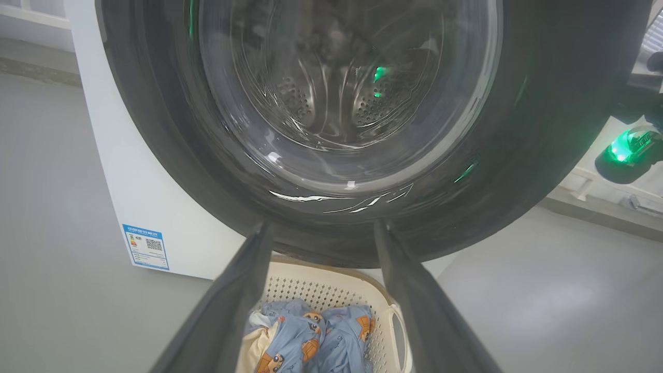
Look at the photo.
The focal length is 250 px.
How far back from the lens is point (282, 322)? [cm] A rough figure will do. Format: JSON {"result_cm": 41}
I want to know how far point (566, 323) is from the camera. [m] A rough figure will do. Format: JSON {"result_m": 0.73}
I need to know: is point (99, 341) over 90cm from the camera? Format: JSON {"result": false}
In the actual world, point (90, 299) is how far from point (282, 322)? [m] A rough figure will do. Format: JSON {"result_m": 0.37}
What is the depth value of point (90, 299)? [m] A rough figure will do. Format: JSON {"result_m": 0.45}
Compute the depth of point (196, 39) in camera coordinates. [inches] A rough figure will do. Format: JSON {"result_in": 11}
